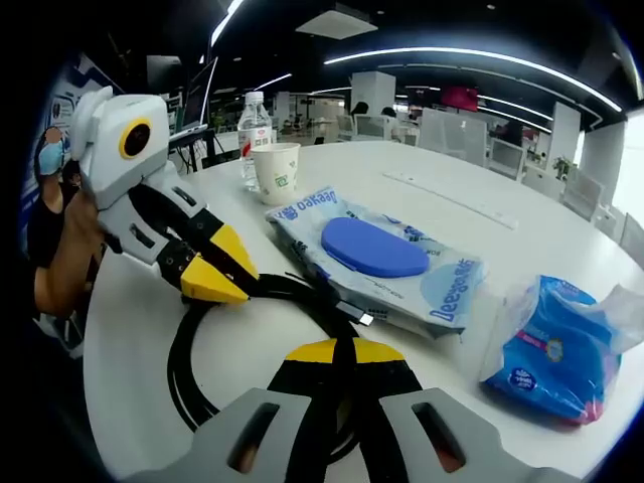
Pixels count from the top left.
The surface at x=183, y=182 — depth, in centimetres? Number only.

13.5

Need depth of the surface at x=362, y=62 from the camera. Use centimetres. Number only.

345.9

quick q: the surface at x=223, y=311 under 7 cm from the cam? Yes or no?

No.

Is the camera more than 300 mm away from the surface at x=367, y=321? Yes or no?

No.

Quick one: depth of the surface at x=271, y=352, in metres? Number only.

0.122

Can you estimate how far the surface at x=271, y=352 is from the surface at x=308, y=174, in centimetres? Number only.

38.4

